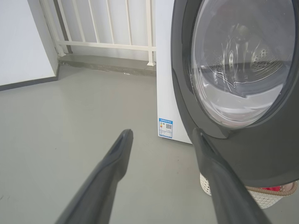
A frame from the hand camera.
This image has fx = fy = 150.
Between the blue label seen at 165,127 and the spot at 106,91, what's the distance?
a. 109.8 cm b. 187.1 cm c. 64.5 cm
c. 64.5 cm
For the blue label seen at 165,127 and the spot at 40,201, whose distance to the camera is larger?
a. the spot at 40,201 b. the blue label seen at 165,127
b. the blue label seen at 165,127
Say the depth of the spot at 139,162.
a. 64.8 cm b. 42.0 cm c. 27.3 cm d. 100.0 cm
a. 64.8 cm
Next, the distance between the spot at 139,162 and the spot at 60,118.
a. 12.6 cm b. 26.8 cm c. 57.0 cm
c. 57.0 cm
